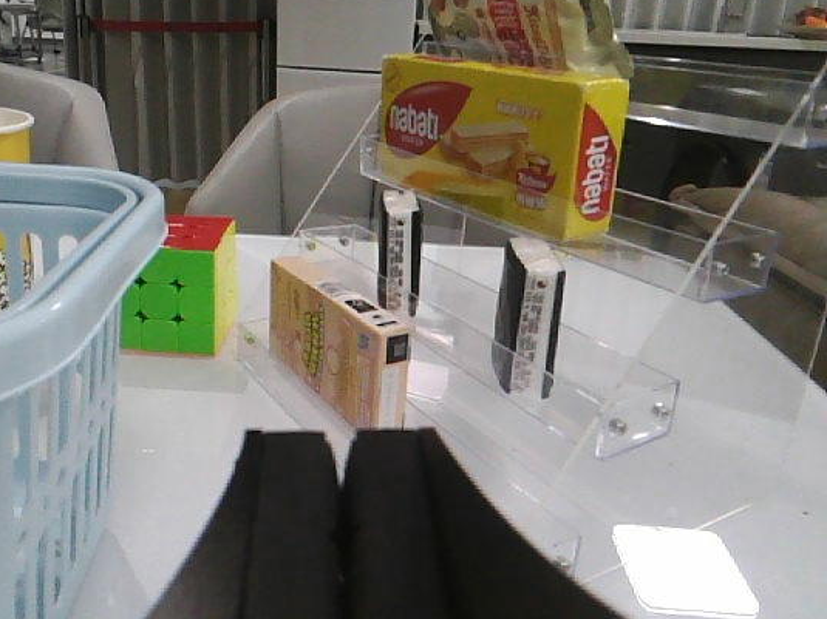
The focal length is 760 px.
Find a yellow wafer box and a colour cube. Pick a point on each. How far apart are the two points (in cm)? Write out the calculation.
Yellow wafer box: pixel (506, 141), depth: about 47.0 cm
Colour cube: pixel (183, 300), depth: about 59.5 cm
Difference across the image: about 24.5 cm
Depth difference = 59.5 - 47.0 = 12.5 cm
Straight-line distance = sqrt(difference across the image^2 + depth difference^2) = sqrt(24.5^2 + 12.5^2) = 27.5 cm
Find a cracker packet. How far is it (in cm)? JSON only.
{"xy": [529, 6], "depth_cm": 49.1}
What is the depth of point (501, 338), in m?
0.43
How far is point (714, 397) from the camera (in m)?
0.58
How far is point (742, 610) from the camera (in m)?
0.38
